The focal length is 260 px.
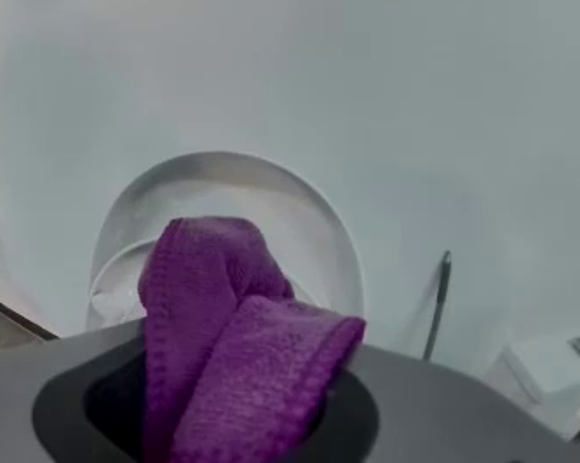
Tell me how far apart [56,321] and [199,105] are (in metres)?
1.123

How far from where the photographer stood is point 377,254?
25.72 inches

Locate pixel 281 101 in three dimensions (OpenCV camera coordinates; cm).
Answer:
(-0.8, -27.9, 53.7)

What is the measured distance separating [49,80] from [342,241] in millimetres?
921

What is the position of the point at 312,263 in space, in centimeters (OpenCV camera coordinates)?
(2.7, 3.8, 32.2)

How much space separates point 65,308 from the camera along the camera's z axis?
824mm

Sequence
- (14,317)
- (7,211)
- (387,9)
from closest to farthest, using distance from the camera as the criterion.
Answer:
1. (387,9)
2. (7,211)
3. (14,317)

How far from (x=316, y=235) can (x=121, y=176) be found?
23.11 inches

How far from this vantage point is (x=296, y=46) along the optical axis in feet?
1.616

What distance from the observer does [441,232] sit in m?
0.627

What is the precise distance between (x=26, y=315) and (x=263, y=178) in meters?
1.451

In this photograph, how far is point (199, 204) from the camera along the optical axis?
32.2 centimetres

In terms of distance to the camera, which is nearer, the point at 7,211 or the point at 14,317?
the point at 7,211

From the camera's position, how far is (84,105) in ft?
1.748

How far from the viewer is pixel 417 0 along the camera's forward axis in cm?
44.9

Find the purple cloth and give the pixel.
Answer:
(230, 364)

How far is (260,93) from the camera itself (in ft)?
1.741

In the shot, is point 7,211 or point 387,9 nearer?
point 387,9
